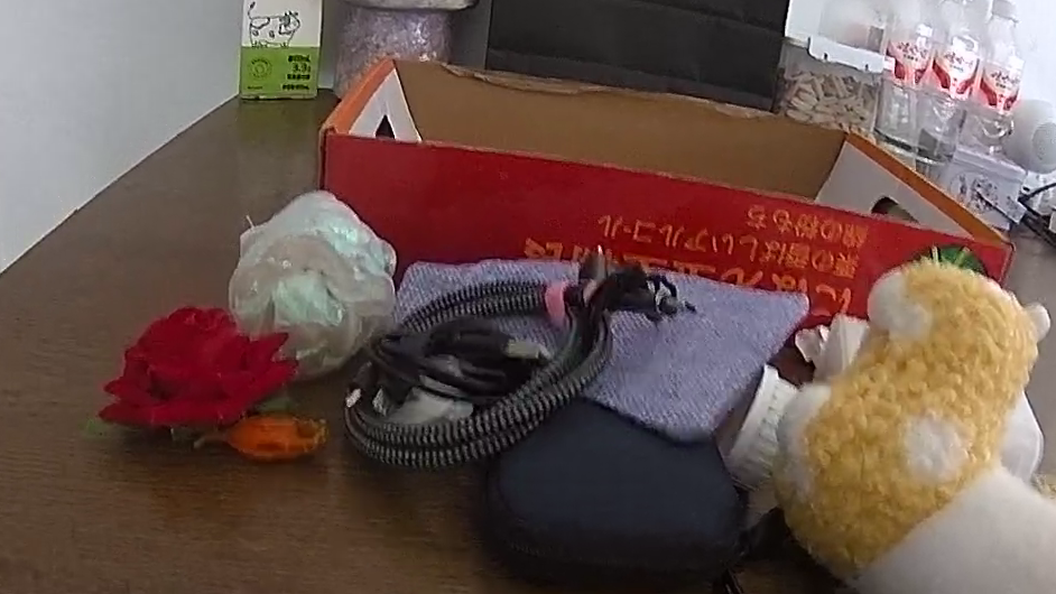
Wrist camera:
Compared to the red cardboard box seen at (x=456, y=163), which way vertically is the purple cloth seen at (x=681, y=374) in the image, down or up?
(A) up
(B) down
Answer: B
With respect to the red rose seen at (x=194, y=370), what is the relative position of the purple cloth seen at (x=681, y=374) along the camera's left/right, up/down and forward/back axes?
(A) 148 millimeters to the right / 1 millimeter down / 7 millimeters forward
(B) 148 millimeters to the left / 1 millimeter down / 7 millimeters forward
Answer: A
Toward the red cardboard box seen at (x=456, y=163): does the dark pouch seen at (x=599, y=501) go closer to the camera or farther from the camera?
(A) farther
(B) closer
Answer: A
Can you confirm whether the red rose seen at (x=194, y=370) is wider than 40 millimeters?
(A) Yes
(B) No
Answer: A
